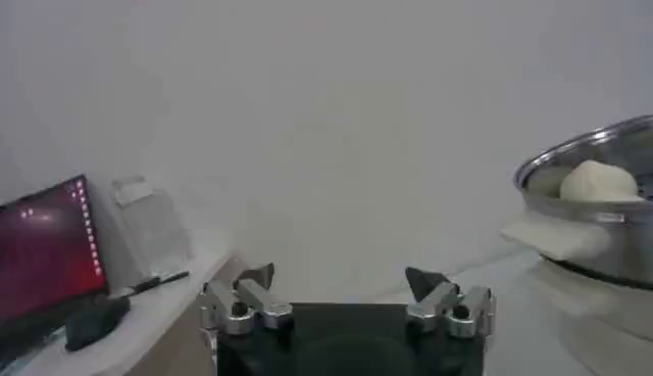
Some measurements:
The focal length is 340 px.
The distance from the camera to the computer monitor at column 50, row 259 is 705mm.
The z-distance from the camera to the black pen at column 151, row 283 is 609mm.
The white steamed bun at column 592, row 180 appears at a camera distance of 399mm.
